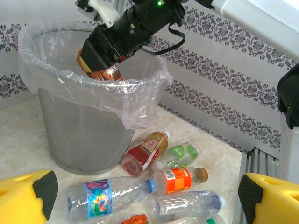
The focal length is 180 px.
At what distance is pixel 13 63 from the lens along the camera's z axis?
51.2 cm

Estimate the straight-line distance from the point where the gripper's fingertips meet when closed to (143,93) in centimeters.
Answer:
21.5

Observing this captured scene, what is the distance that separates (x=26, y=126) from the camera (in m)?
0.52

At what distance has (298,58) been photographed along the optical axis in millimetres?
246

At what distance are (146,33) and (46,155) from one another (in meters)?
0.39

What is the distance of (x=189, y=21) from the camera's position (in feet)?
2.12

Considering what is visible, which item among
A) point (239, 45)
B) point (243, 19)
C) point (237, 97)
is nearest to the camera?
point (243, 19)

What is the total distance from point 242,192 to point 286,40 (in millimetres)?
242

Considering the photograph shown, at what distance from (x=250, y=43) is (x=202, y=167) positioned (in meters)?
0.42

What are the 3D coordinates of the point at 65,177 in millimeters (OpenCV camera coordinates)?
(-191, 153, 431)

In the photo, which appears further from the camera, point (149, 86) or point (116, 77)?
point (116, 77)

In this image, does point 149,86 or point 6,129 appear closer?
point 149,86

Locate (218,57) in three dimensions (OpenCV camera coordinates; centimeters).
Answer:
(25.7, -19.8, 64.9)

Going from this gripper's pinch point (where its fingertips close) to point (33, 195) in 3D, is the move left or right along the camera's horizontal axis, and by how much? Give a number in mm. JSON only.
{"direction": "left", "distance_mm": 48}

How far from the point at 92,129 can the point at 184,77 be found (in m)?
0.51

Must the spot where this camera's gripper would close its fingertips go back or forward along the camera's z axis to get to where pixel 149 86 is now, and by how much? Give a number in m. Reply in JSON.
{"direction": "forward", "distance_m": 0.209}

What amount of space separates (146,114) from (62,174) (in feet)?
0.85

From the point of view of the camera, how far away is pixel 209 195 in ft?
1.43

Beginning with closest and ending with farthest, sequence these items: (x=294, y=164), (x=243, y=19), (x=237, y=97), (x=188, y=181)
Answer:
(x=243, y=19), (x=294, y=164), (x=188, y=181), (x=237, y=97)

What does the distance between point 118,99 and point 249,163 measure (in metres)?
0.60

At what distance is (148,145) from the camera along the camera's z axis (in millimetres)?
492

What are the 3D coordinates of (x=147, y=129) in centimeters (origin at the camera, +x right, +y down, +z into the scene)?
(0.4, 5.4, 64.4)

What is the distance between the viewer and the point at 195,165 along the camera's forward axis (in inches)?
22.39

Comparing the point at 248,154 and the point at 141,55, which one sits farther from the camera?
the point at 248,154

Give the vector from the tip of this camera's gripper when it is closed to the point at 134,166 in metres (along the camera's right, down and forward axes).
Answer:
(-0.031, 0.099, 0.367)

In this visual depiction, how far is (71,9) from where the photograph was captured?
58.4cm

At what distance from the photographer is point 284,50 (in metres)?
0.25
